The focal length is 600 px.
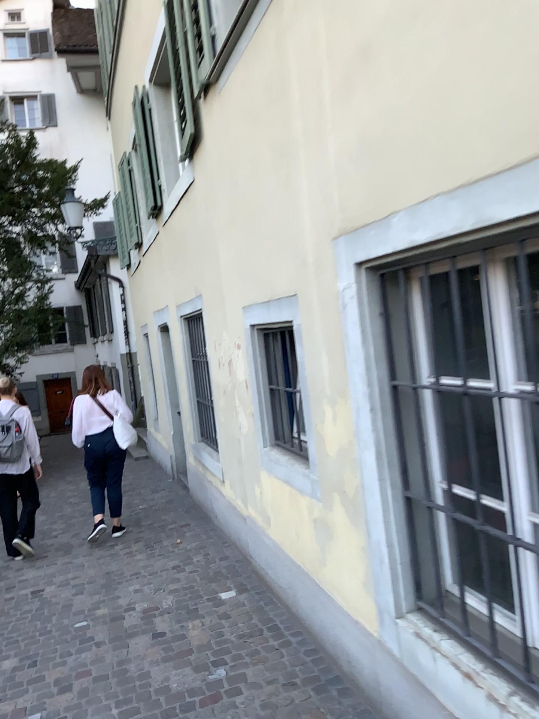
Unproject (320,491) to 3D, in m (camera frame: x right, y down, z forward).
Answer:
(0.25, 0.68, 2.90)

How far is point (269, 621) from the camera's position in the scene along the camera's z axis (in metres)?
3.44

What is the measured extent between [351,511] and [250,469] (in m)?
1.72

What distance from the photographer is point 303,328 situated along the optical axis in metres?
2.82

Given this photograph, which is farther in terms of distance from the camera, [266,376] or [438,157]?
[266,376]

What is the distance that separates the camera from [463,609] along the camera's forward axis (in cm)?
210

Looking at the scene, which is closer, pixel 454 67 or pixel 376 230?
pixel 454 67

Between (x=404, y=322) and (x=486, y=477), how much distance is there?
0.62 metres

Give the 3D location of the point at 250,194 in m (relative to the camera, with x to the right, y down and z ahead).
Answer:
(-0.10, -0.89, 3.38)

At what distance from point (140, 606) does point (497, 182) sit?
349 centimetres

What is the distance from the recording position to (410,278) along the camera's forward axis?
2211mm

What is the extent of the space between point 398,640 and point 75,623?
239 cm

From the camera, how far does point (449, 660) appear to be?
1957 millimetres

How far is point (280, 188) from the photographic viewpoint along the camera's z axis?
114 inches

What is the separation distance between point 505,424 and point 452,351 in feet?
1.25

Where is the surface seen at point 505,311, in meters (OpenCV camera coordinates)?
(0.70, -0.12, 1.77)

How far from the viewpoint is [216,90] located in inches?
149

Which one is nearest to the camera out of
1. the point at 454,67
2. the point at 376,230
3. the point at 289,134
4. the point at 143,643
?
the point at 454,67

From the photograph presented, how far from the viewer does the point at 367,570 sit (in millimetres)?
2426

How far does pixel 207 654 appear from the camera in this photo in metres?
3.14

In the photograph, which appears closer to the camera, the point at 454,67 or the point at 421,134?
the point at 454,67

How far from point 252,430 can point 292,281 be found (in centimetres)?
144

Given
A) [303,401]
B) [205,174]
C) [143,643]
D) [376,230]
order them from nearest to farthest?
[376,230]
[303,401]
[143,643]
[205,174]
